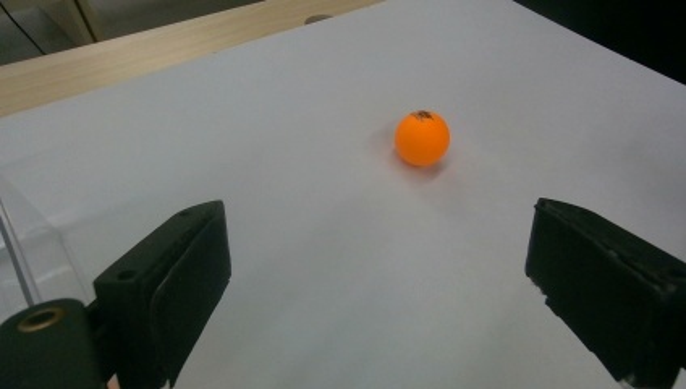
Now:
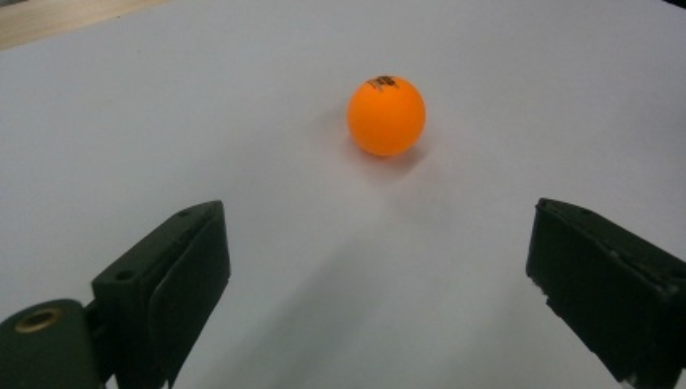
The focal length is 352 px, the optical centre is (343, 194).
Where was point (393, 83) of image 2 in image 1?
[430, 116]
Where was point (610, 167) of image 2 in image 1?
[577, 183]
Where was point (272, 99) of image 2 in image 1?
[334, 120]
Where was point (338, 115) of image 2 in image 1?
[383, 135]
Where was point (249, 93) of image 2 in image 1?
[318, 115]
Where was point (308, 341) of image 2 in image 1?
[373, 281]
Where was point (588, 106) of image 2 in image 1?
[564, 137]
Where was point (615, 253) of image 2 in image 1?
on the gripper
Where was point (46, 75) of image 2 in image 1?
[170, 94]
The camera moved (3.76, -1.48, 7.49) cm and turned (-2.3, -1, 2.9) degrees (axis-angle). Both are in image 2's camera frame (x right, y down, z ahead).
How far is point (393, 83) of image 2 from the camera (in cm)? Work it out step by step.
Same point in image 1: (430, 116)
Lens distortion: small
Corrected for the turn = (430, 116) rotated by (2.3, 1, -2.9) degrees = (433, 96)
Shift in x = 433 − 393 = 40 px
Pixels from centre = 433 − 343 = 90 px
Depth = (focal length × move right − pixels from centre × move ahead) ÷ shift = (352 × 3.76 − 90 × 7.49) ÷ 40 = (1323.52 − 674.1) ÷ 40 = 649.42 ÷ 40 = 16.2 cm
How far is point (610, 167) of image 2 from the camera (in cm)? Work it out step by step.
Same point in image 1: (577, 183)
Lens distortion: small
Corrected for the turn = (577, 183) rotated by (2.3, 1, -2.9) degrees = (585, 156)
Shift in x = 585 − 610 = -25 px
Pixels from centre = 585 − 343 = 242 px
Depth = (focal length × move right − pixels from centre × move ahead) ÷ shift = (352 × 3.76 − 242 × 7.49) ÷ (-25) = (1323.52 − 1812.58) ÷ (-25) = -489.06 ÷ (-25) = 19.6 cm
